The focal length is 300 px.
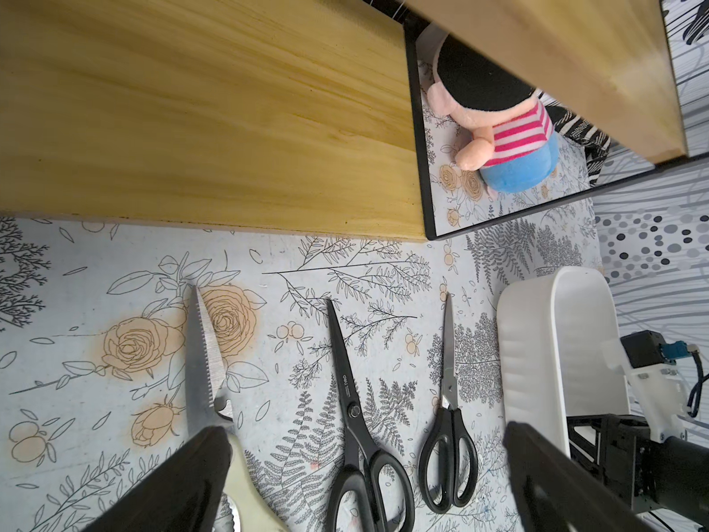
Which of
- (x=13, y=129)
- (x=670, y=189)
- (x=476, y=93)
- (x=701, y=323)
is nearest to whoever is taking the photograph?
(x=13, y=129)

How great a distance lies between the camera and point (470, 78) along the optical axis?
27.6cm

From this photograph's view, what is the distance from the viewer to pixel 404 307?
0.261 m

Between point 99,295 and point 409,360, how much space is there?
0.212 metres

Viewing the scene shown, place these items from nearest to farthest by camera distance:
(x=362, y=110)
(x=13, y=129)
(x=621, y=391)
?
1. (x=13, y=129)
2. (x=362, y=110)
3. (x=621, y=391)

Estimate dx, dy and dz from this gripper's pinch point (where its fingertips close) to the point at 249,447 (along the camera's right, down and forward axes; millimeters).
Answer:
(-64, 50, 83)

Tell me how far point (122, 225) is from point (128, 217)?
0.010m

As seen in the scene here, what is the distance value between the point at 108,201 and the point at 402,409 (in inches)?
9.18

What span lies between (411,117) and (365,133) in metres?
0.063

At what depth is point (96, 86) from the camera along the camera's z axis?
15.1 cm

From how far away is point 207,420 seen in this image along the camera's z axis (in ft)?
0.529

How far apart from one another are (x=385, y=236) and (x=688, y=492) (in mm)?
330

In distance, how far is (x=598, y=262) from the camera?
1.789ft

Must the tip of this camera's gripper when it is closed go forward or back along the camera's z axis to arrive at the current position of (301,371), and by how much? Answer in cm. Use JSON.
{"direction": "forward", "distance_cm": 10.7}

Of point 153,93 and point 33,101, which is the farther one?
point 153,93

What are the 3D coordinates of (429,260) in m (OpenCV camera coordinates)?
(0.072, -0.005, 0.286)

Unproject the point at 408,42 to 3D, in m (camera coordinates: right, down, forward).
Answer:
(0.052, -0.201, 0.288)

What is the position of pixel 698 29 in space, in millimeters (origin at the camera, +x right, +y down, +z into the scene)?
(422, -272, 360)

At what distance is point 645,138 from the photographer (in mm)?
116

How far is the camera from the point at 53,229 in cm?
14.4

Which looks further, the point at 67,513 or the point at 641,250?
the point at 641,250

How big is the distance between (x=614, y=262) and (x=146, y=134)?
0.760 metres

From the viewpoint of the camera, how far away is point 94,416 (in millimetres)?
143

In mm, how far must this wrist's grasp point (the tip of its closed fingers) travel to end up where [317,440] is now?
125

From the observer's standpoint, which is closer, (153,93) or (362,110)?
(153,93)

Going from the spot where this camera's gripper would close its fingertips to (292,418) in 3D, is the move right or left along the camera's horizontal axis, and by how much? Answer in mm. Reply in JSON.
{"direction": "left", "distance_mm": 42}

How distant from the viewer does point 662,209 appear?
1.741 ft
